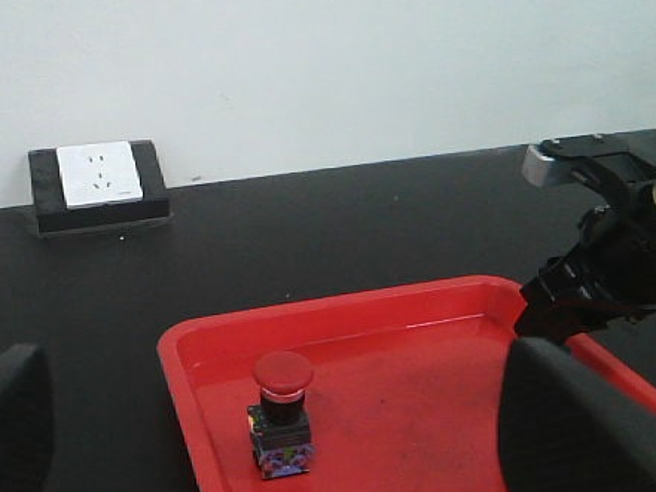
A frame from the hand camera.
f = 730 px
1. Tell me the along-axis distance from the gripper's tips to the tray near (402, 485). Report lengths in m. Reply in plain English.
The tray near (402, 485) lies ahead of the gripper tips, along the gripper axis, by 0.276 m.
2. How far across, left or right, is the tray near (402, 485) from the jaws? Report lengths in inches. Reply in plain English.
To be in line with the tray near (402, 485), the fingertips should slide 3.2 in to the right.
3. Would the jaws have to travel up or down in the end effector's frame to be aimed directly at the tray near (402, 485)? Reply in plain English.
In the gripper's frame, the vertical direction toward the tray near (402, 485) is down.
